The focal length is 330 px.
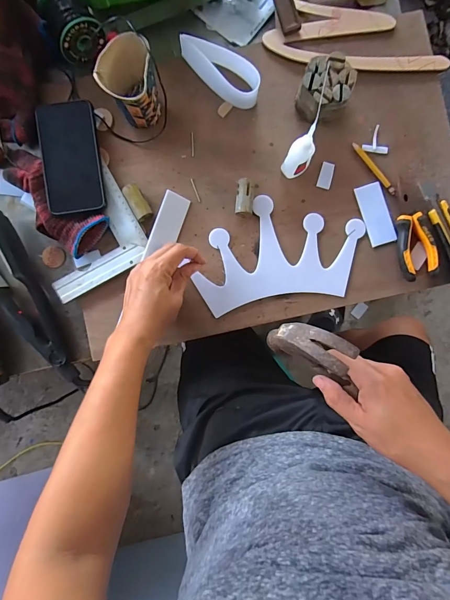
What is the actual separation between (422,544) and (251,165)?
19.23 inches

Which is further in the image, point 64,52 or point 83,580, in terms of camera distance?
point 64,52

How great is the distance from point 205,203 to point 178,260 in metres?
0.126

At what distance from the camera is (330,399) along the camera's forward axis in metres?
0.356

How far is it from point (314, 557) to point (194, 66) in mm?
604

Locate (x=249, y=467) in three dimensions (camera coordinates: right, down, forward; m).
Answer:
(0.031, 0.212, 0.422)

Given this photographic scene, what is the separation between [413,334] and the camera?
0.659 m

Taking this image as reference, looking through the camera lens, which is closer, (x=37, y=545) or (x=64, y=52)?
(x=37, y=545)

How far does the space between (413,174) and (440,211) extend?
0.227ft

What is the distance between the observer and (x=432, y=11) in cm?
116.2

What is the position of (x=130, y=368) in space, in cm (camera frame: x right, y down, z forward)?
(-11.1, 8.0, 39.2)

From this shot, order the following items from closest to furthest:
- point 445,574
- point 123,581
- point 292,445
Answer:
point 445,574, point 292,445, point 123,581

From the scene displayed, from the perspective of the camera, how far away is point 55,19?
0.467m

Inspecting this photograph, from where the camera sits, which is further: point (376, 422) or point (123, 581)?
point (123, 581)

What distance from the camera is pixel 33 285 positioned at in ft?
1.580

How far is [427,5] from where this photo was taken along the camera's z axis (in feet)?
3.805

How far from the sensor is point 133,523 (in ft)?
3.910

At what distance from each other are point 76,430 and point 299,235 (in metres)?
0.387

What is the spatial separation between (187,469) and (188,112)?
528 mm

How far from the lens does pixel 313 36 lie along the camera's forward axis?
504 mm

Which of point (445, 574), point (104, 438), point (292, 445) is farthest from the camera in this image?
point (292, 445)

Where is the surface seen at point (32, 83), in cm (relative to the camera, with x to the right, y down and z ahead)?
(-28.0, -31.4, 48.4)

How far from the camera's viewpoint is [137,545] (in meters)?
1.173
